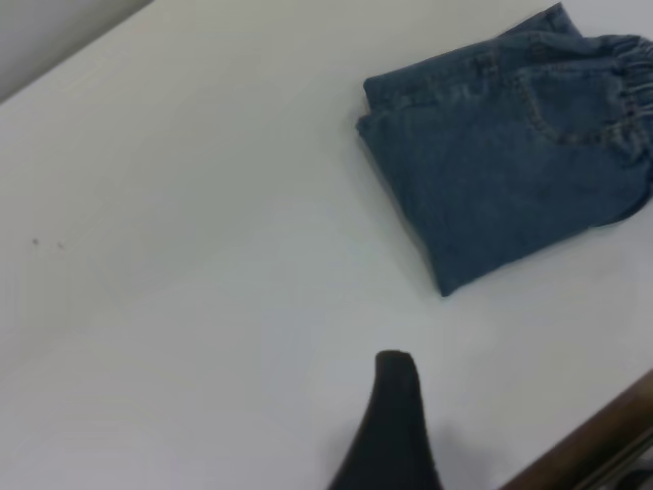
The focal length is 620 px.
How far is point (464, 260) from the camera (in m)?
0.518
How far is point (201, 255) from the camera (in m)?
0.552
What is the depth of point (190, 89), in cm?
59.3
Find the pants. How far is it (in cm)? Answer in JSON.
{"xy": [500, 154], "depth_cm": 52.6}
